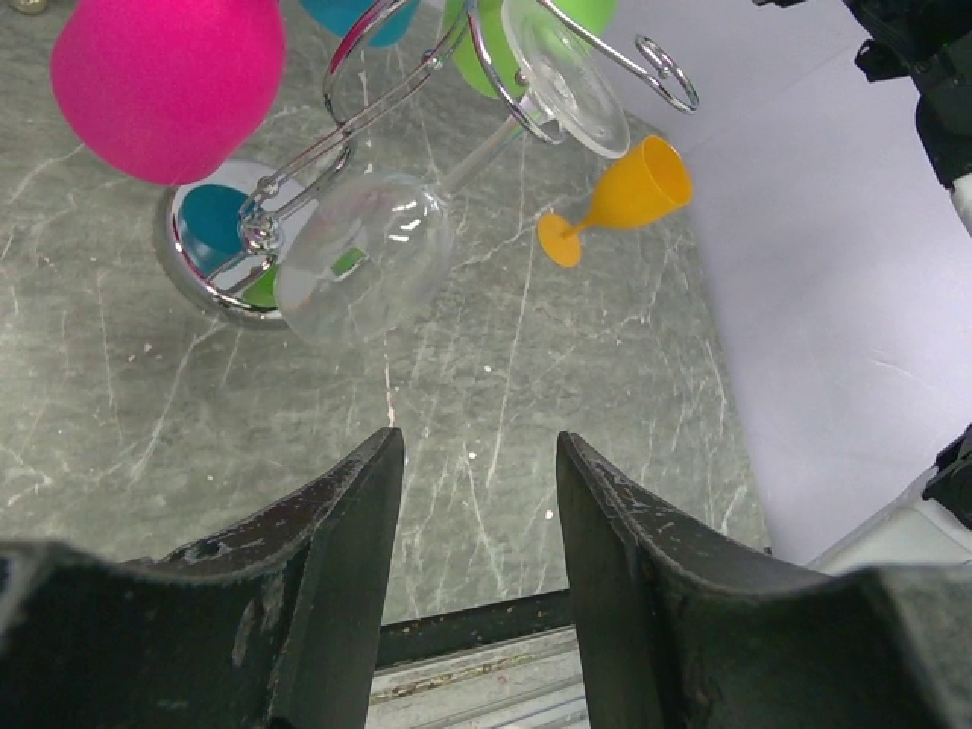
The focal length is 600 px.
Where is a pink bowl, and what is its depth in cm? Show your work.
Location: (160, 82)
Endpoints: (53, 92), (277, 92)
Span in pixels = 277 - 53 = 224 px
True span ≈ 9.2 cm
Depth = focal length × true span / span in pixels = 600 × 9.2 / 224 = 24.6 cm
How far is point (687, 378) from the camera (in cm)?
83.4
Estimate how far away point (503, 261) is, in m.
0.671
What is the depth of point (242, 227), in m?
0.442
